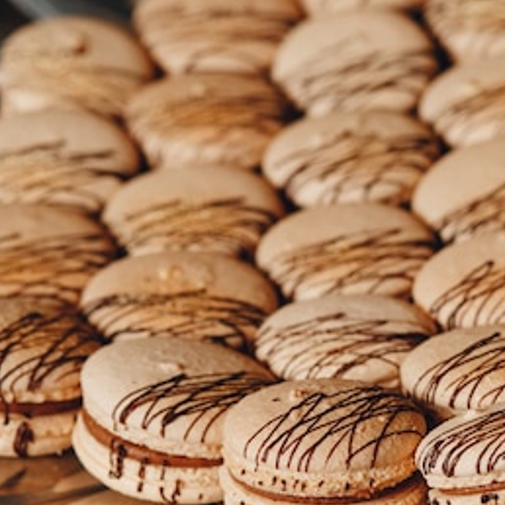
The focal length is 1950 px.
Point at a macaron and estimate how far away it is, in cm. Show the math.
Pixel: (323, 466)
Edges: (224, 460), (413, 468)
Size in the image = sqrt((413 - 224)^2 + (468 - 460)^2) = 189 px
Physical size ≈ 4.3 cm
Depth = focal length * physical size / size in the image = 1950 * 4.3 / 189 = 44.4 cm
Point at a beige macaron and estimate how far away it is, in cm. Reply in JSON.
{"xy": [496, 367], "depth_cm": 46.7}
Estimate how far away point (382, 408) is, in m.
0.45
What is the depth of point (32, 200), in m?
0.57
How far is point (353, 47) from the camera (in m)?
0.60
